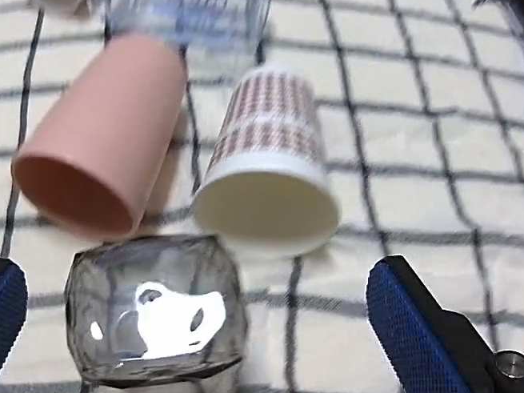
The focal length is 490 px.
If the aim is to nudge the smooth matte pink cup near (98, 142) so it ends up further from the white patterned cup near (270, 158), should the gripper contact the smooth matte pink cup near (98, 142) on its left or right side from the camera's perspective?
Answer:
right
Where would you grab the smooth matte pink cup near (98, 142), its right or left side, to pull it out toward the nearest side edge of the image?
Answer:
left
